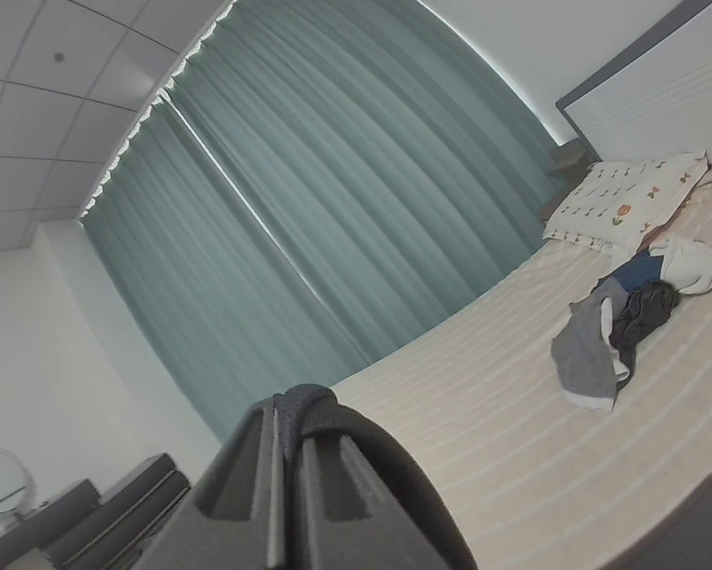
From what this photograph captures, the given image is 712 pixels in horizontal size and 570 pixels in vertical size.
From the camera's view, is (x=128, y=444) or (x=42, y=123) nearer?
(x=42, y=123)

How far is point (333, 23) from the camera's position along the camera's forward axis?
156.3cm

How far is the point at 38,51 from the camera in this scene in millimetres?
824

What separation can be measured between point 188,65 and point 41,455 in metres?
3.230

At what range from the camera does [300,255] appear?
1.994 meters

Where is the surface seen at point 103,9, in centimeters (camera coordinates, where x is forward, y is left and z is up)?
(94.4, 136.5, 157.2)

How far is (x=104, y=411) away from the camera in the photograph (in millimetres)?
2000

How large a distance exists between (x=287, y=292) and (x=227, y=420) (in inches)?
52.90

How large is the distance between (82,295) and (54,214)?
35.10 inches

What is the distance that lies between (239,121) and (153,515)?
293.6 centimetres

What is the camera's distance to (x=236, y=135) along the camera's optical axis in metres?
1.850

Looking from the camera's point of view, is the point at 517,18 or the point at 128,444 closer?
the point at 517,18

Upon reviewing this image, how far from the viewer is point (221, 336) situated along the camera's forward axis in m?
2.259

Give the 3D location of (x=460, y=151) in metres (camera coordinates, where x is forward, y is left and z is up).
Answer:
(1.682, -0.622, 0.733)

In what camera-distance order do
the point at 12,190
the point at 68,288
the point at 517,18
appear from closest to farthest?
1. the point at 517,18
2. the point at 12,190
3. the point at 68,288

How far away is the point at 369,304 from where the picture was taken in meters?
1.997

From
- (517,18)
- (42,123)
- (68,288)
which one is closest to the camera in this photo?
(517,18)

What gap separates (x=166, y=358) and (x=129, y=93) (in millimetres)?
2285

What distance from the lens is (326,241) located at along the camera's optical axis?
1941mm

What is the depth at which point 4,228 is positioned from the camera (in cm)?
155.2

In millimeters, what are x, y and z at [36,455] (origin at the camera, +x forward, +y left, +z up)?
(1374, 2182, -1385)

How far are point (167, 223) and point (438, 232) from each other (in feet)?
6.552

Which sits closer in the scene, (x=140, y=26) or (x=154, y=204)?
(x=140, y=26)
